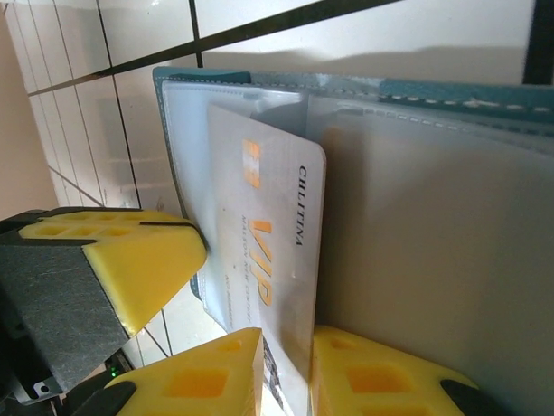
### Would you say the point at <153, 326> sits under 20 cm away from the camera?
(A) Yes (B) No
(B)

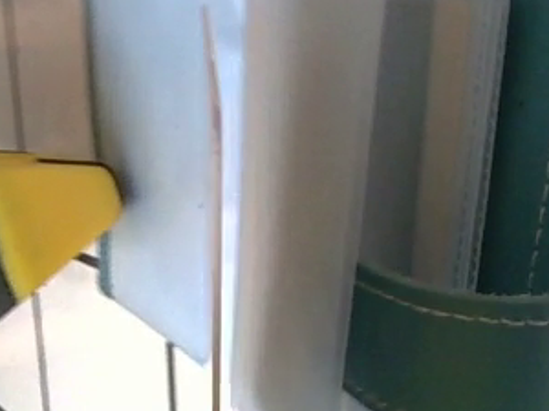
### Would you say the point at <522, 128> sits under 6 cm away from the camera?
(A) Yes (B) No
(B)

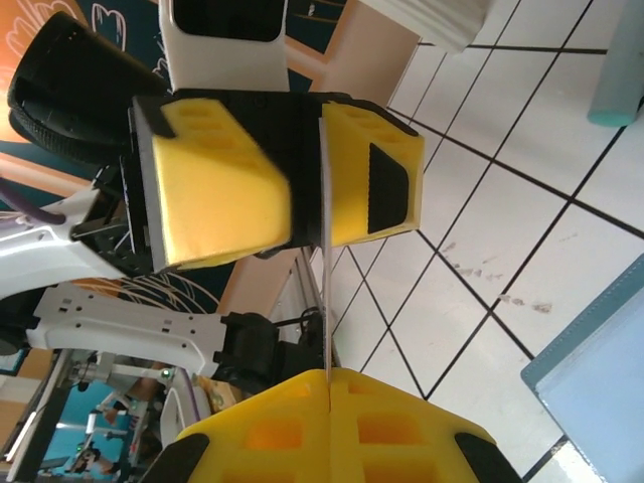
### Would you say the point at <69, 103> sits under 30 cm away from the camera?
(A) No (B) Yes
(B)

